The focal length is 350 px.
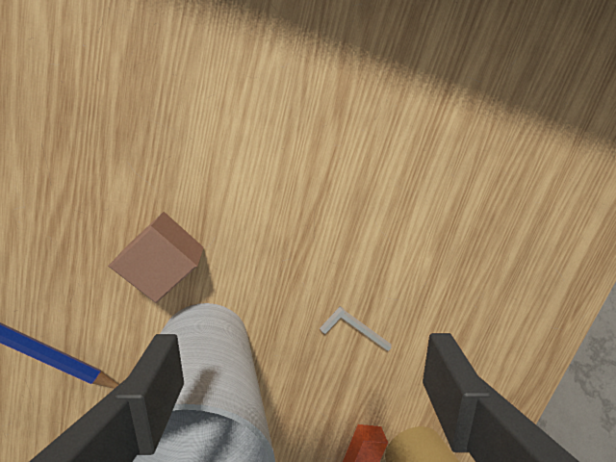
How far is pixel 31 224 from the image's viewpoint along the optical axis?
21.5 centimetres

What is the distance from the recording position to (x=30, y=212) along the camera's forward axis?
21.2cm

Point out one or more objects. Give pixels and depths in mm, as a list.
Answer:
- block (158, 258): 199 mm
- hex key (356, 325): 271 mm
- pencil (53, 357): 234 mm
- cup (214, 390): 160 mm

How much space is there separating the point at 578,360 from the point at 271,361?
438 millimetres

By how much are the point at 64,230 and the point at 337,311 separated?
0.634 feet

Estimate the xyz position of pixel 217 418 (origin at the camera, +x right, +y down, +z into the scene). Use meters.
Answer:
(-0.060, 0.125, 0.230)

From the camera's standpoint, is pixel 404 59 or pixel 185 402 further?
pixel 404 59

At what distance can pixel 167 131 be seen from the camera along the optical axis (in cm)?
21.1

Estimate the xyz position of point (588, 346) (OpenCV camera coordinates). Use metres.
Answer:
(0.368, 0.152, 0.454)

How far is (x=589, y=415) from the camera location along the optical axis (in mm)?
436

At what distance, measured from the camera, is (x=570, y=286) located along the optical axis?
0.303 m

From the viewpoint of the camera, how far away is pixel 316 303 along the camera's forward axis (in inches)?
10.47

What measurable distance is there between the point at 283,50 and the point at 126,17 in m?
0.087

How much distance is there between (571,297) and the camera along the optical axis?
0.308 m

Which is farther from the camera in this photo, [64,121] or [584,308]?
[584,308]

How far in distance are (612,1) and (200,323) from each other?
34.5 cm

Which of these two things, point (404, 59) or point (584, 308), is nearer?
point (404, 59)

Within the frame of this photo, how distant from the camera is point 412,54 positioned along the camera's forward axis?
221 millimetres
